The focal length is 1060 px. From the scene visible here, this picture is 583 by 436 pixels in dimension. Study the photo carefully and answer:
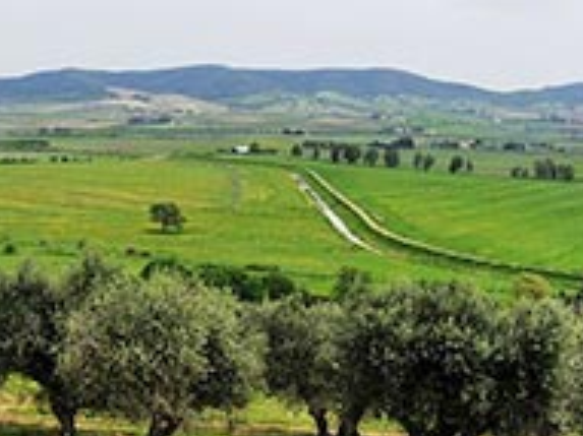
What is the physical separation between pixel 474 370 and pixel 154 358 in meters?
10.3

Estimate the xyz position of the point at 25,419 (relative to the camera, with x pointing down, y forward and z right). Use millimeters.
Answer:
(9702, 50918, -12718)

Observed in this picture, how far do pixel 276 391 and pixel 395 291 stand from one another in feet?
61.8

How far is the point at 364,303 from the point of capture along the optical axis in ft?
123

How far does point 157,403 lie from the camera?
107 feet

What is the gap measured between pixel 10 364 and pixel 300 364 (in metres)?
15.0

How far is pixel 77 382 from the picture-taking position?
3350 centimetres

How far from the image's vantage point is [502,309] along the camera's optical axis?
36.2 meters

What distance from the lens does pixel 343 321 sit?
37943 mm

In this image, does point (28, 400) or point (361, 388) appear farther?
point (28, 400)

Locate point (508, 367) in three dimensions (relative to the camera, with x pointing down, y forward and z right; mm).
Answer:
(4943, 34612, 7156)

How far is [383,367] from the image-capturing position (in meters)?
34.8

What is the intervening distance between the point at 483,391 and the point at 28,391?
2969 cm

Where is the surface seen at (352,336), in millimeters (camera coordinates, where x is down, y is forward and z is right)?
(4114, 36340, 2113)

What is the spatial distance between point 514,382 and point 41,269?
848 inches

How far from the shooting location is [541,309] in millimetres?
35707

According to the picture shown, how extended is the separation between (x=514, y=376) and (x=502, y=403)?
994 millimetres

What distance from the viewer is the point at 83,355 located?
33.2 meters

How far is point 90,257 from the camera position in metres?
43.9
